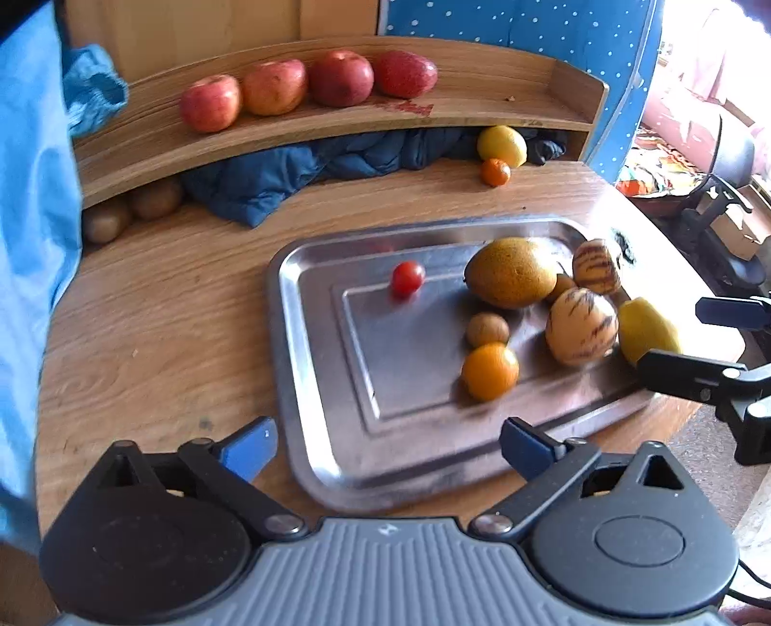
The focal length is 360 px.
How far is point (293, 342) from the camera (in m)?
0.223
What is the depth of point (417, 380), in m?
0.228
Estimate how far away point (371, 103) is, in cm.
32.8
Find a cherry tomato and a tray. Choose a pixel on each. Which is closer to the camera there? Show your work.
Cherry tomato: at (408, 277), depth ≈ 25.5 cm
Tray: at (384, 426), depth ≈ 20.9 cm
Comparison: 20.9 < 25.5
Closer to the camera: tray
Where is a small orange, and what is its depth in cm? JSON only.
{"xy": [496, 172], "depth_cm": 35.2}
